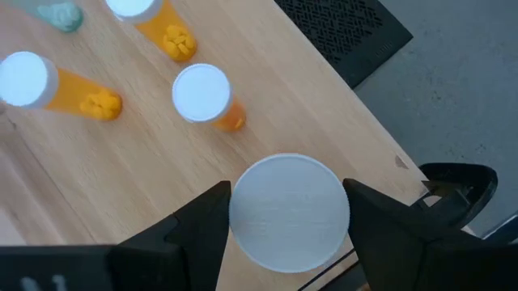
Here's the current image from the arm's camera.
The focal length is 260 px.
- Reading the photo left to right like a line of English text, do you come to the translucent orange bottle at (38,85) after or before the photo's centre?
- Before
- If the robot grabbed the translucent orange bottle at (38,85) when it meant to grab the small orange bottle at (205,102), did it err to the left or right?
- Left
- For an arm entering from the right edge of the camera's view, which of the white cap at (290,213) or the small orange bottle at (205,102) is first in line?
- The white cap
